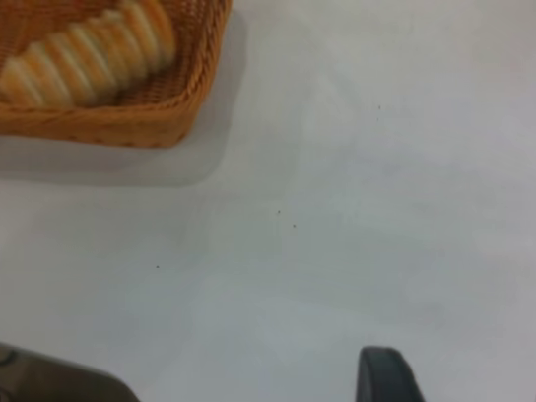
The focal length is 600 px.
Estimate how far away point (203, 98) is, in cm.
41.4
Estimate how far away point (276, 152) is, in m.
0.495
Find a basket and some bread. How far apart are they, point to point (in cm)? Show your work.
Basket: pixel (68, 122), depth ~ 41.3 cm
Bread: pixel (88, 59), depth ~ 46.1 cm
Gap across the image ~ 5.8 cm
Depth gap = 46.1 - 41.3 = 4.8 cm
Distance = sqrt(gap across the image**2 + depth gap**2) = sqrt(5.8**2 + 4.8**2) = 7.5 cm
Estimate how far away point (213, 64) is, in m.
0.419
